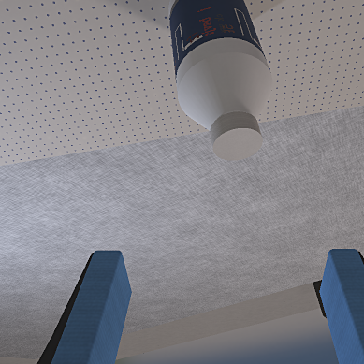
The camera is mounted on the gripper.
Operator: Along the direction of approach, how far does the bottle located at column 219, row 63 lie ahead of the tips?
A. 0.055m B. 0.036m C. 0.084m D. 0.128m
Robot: D.
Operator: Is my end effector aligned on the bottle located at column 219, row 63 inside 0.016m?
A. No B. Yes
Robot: A.
